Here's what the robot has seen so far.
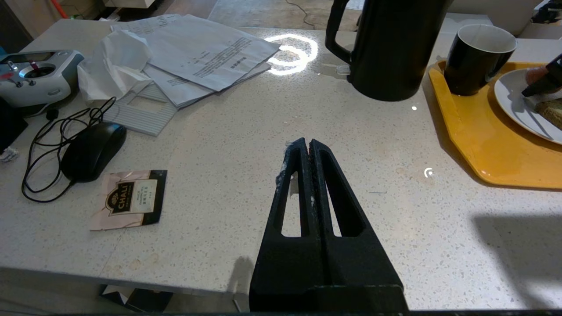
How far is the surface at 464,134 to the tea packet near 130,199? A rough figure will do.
approx. 51 centimeters

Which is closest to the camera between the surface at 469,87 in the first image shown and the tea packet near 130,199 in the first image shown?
the tea packet near 130,199 in the first image shown

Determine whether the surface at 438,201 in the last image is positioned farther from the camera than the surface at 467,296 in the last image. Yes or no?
yes

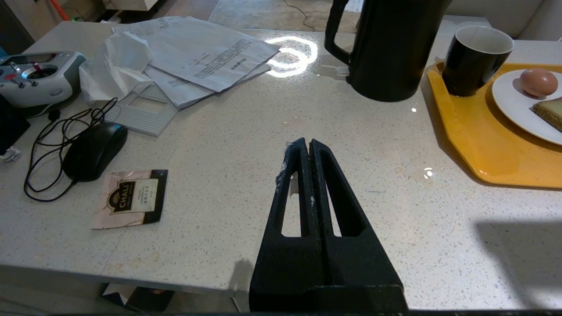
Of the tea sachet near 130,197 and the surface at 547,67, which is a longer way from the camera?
the surface at 547,67

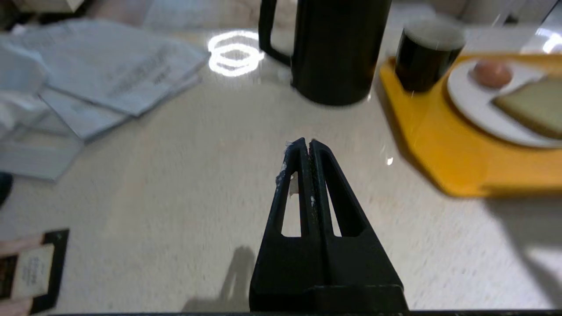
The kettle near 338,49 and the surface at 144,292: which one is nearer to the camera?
the surface at 144,292

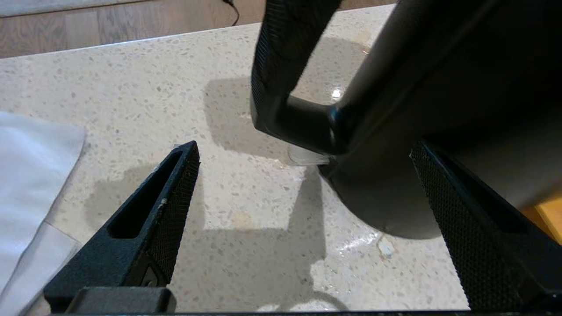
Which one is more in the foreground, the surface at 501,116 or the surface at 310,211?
the surface at 501,116

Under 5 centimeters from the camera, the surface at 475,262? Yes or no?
no

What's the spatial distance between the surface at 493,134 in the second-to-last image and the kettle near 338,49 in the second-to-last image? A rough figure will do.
approx. 28 centimeters

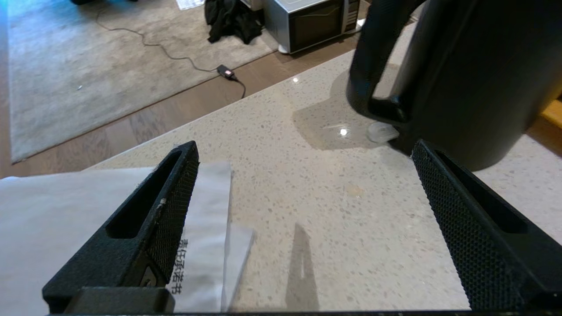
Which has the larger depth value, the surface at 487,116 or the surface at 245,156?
the surface at 245,156

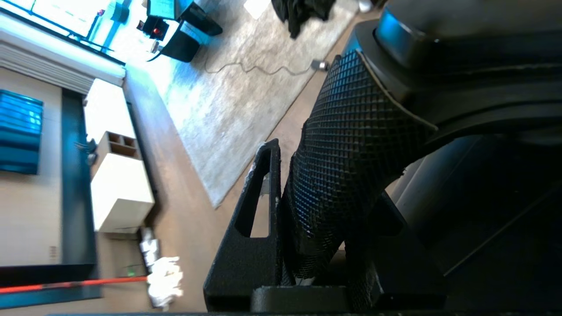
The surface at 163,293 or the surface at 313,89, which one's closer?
the surface at 313,89

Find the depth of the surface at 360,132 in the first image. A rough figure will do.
approx. 47 centimeters

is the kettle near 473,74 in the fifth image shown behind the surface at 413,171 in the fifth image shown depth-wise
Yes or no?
no

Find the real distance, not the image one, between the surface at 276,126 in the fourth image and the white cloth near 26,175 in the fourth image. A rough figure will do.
approx. 18 centimeters

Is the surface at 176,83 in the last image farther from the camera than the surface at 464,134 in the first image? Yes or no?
yes

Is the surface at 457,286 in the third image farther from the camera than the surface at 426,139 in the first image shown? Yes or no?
no

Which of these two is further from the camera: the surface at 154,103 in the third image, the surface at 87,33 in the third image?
the surface at 87,33 in the third image

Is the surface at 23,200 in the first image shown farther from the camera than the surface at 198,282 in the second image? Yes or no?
yes

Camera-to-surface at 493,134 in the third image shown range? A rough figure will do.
approx. 43 centimeters

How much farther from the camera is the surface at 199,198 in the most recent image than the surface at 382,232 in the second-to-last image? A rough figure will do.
185 centimeters

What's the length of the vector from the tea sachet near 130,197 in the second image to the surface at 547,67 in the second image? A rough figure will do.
approx. 80 centimeters

